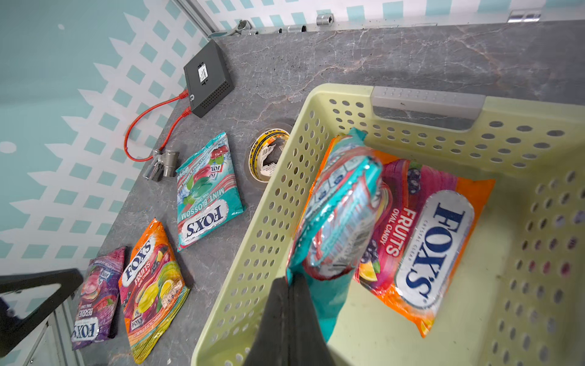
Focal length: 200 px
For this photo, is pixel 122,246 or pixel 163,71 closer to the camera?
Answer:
Pixel 122,246
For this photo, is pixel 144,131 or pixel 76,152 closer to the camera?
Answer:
Pixel 76,152
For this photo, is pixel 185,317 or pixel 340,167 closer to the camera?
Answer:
Pixel 340,167
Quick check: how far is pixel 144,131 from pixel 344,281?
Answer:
0.620 metres
